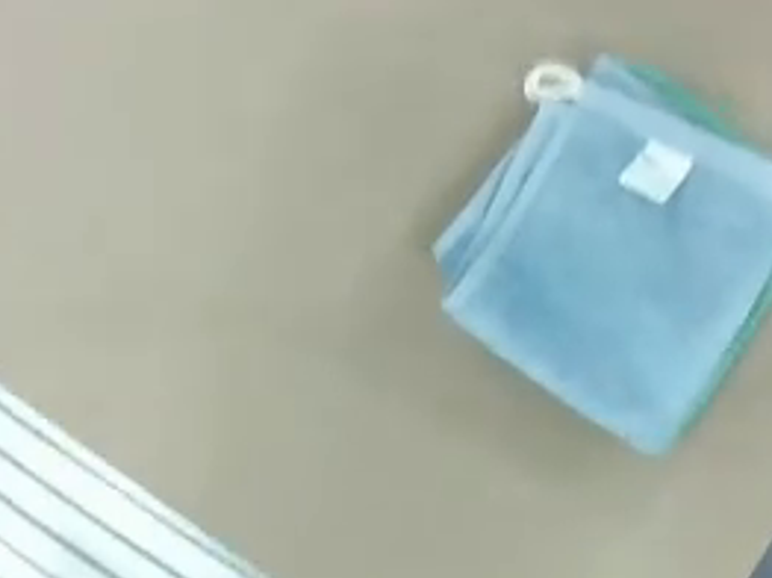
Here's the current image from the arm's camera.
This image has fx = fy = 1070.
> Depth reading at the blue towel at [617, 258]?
About 63.5 cm
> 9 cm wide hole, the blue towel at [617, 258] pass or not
No
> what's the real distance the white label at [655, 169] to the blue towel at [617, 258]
About 6.1 cm
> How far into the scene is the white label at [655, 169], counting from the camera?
About 64.3 cm
